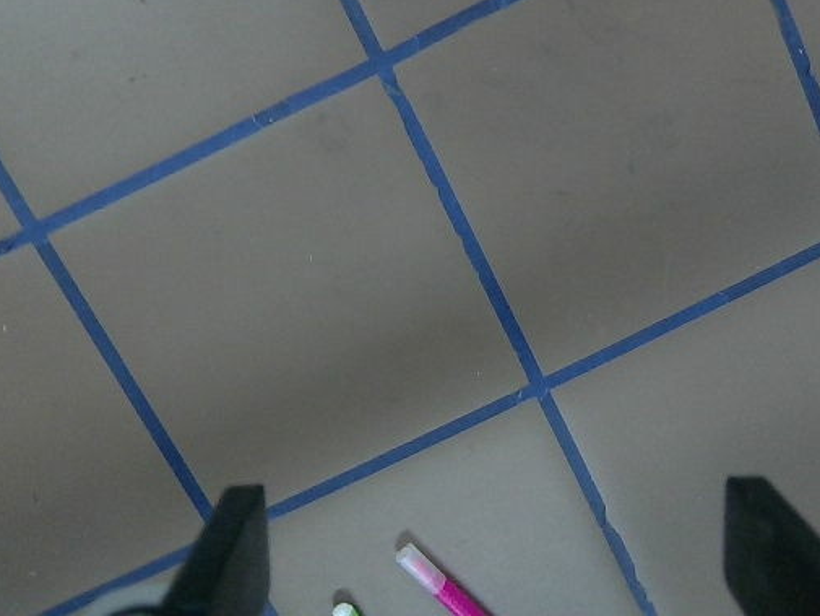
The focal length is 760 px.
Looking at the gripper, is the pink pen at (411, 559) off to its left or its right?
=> That's left.
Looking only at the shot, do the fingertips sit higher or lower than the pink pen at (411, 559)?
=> The fingertips are higher in the shot.
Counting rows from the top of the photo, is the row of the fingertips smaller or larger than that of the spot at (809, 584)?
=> The row number is smaller for the fingertips.
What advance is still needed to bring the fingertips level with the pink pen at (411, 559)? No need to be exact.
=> About 34 cm, forward only.
